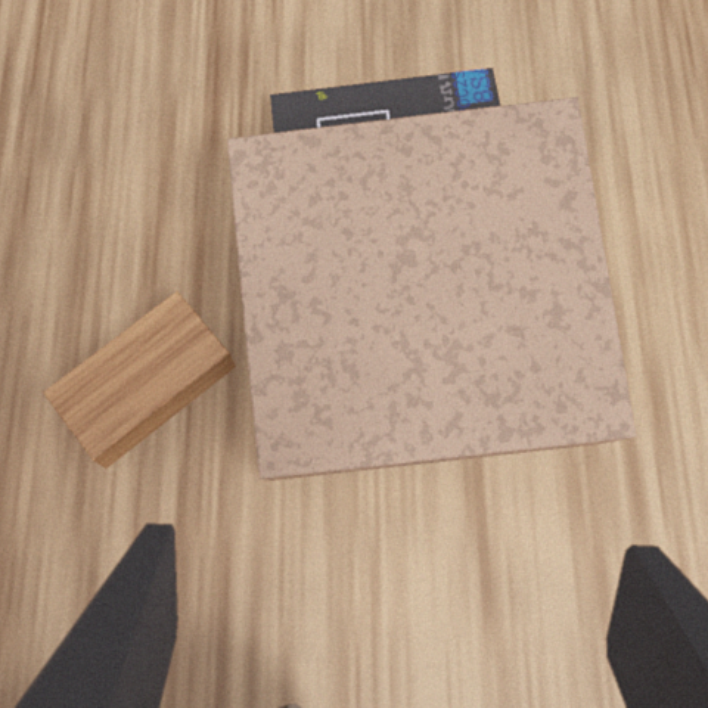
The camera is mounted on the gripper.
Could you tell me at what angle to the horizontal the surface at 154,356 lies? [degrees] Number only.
0
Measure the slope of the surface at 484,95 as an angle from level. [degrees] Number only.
0
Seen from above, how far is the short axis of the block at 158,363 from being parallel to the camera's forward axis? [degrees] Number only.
40
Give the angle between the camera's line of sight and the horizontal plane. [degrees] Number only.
71
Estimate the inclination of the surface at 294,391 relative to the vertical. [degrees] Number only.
81
